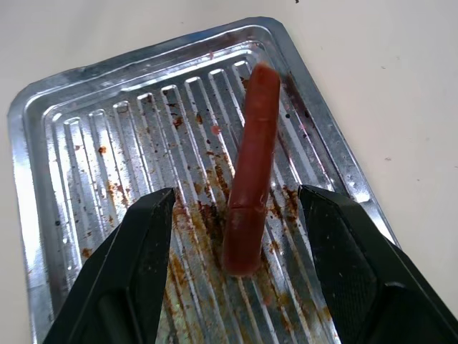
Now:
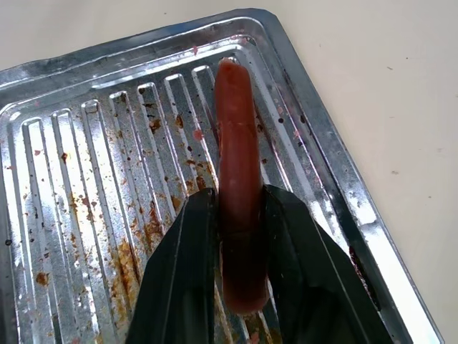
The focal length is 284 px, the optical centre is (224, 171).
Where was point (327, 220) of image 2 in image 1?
hidden
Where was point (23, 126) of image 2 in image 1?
[65, 125]
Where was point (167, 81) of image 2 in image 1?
[187, 83]
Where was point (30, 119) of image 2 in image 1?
[70, 119]
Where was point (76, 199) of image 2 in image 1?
[112, 186]
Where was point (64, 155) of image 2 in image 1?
[100, 149]
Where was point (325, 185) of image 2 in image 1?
[326, 170]
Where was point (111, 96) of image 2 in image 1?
[139, 97]
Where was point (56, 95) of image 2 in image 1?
[91, 97]
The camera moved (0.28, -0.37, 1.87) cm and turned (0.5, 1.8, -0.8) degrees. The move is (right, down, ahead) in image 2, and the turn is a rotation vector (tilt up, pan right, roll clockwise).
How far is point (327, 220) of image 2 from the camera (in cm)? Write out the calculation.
Match in image 1: hidden, so can't triangulate
Estimated depth ≈ 10.5 cm
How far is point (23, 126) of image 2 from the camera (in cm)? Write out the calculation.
Match in image 1: (65, 125)
Lens distortion: small
Corrected for the turn = (65, 125) rotated by (-0.5, -1.8, 0.8) degrees = (54, 124)
Parallax in x = 54 − 23 = 31 px
Pixels from centre = 54 − 224 = -170 px
Depth = (focal length × move right − pixels from centre × move ahead) ÷ parallax = (284 × 0.28 − (-170) × 1.87) ÷ 31 = (79.52 − (-317.9)) ÷ 31 = 397.42 ÷ 31 = 12.8 cm
